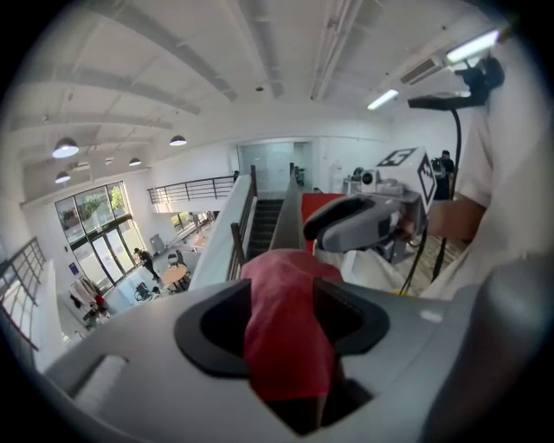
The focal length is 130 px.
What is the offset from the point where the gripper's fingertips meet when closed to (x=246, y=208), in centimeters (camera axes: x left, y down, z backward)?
(81.4, -26.8, -321.8)

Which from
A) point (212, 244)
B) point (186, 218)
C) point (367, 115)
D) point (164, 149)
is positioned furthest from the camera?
point (186, 218)

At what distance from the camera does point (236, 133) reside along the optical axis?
11.592ft

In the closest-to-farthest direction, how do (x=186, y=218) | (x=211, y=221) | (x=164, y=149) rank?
(x=164, y=149) → (x=186, y=218) → (x=211, y=221)

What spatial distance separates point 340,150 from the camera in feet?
11.259

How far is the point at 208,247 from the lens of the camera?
71.77 inches

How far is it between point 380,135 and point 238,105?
14.776 ft

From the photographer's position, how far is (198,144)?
3668 millimetres

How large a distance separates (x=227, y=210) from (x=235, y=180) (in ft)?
6.404

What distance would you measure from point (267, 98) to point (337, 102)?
2.055 meters

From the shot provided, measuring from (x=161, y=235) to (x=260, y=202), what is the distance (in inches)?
216.95

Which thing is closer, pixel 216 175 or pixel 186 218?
pixel 216 175

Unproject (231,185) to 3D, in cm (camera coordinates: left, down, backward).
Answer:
(151.4, -102.0, -412.2)

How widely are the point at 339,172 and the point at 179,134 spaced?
5531mm

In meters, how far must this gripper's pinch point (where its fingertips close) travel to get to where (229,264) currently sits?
2.639

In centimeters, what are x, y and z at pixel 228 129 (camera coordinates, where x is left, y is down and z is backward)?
(153.9, -272.9, -349.1)

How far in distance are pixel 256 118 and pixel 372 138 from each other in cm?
361.3

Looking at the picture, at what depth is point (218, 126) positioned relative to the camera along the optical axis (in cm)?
345.7

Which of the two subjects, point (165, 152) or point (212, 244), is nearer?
point (212, 244)

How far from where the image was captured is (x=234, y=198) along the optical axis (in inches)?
108.02

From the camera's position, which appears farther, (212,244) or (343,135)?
(343,135)

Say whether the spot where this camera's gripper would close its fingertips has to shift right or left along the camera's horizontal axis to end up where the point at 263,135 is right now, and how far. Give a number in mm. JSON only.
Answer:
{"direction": "left", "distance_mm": 417}

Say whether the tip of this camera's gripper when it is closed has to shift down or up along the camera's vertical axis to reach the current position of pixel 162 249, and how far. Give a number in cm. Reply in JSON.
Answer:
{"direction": "down", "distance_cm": 159.0}

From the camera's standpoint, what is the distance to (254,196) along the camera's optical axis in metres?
3.955

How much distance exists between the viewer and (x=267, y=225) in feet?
11.615

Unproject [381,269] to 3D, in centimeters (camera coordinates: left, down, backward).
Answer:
(-107.4, 55.2, -107.8)

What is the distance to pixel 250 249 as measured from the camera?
3162 mm
